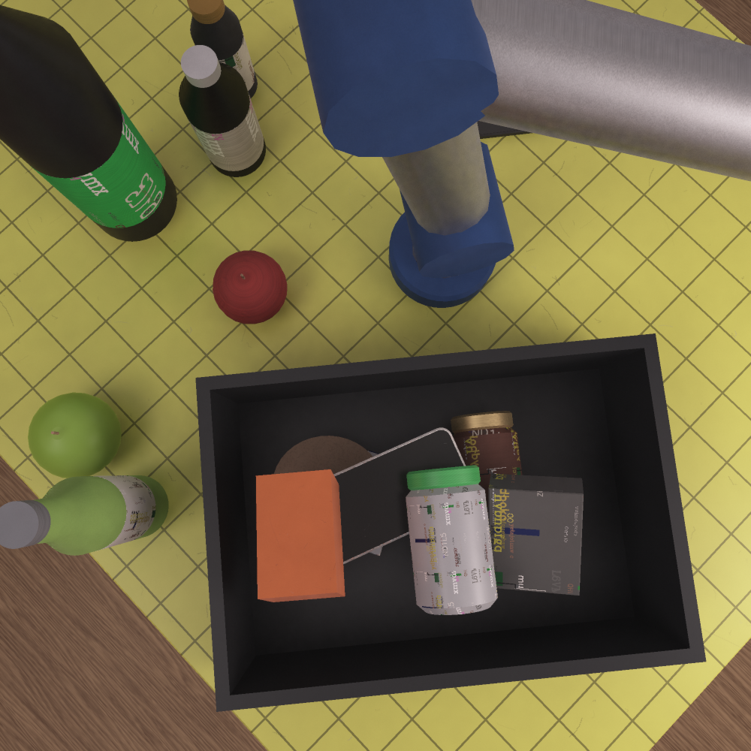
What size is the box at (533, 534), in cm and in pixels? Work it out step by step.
Actual span ≈ 9.7 cm
Edges: (532, 591), (536, 476)
Apparent span = √((536 - 532)² + (591 - 476)²) = 115 px
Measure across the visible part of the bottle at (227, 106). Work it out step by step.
Actual span ≈ 5.8 cm
Edges: (190, 125), (248, 96)
Apparent span = √((248 - 190)² + (125 - 96)²) = 65 px
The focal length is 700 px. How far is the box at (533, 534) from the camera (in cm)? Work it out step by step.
Depth = focal length × actual span / apparent span = 700 × 9.7 / 115 = 59.0 cm
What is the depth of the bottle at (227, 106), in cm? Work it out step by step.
Depth = focal length × actual span / apparent span = 700 × 5.8 / 65 = 62.5 cm
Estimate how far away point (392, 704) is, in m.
0.65
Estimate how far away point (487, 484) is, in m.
0.61
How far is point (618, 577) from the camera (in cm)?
66.1
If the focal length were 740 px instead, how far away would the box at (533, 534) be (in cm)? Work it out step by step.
Depth = focal length × actual span / apparent span = 740 × 9.7 / 115 = 62.4 cm
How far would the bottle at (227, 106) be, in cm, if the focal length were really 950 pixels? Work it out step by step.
Depth = focal length × actual span / apparent span = 950 × 5.8 / 65 = 84.8 cm
